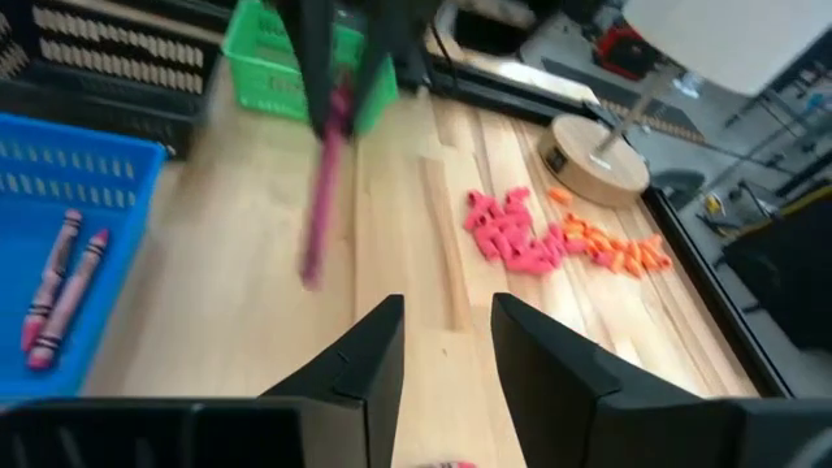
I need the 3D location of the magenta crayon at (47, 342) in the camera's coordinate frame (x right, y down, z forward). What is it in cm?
(-18.6, 5.4, 21.2)
